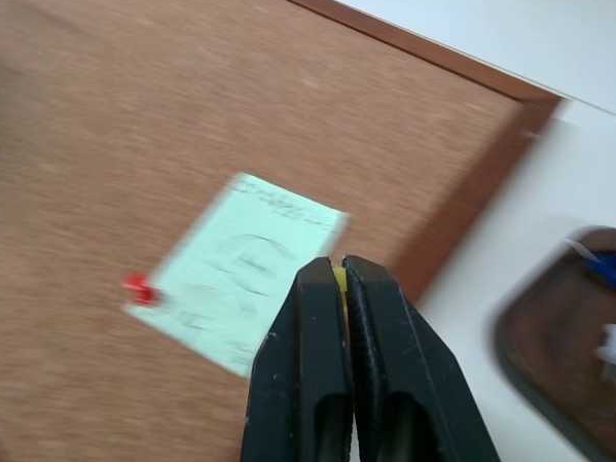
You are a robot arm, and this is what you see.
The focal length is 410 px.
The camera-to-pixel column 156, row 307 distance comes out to 14 cm.
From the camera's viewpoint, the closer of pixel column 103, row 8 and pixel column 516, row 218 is pixel column 516, row 218.
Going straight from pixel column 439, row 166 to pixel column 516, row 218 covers 4 cm.
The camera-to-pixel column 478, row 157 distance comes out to 19 cm.
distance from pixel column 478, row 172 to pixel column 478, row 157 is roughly 1 cm
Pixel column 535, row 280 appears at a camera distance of 16 cm.
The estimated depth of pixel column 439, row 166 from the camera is 19 cm.
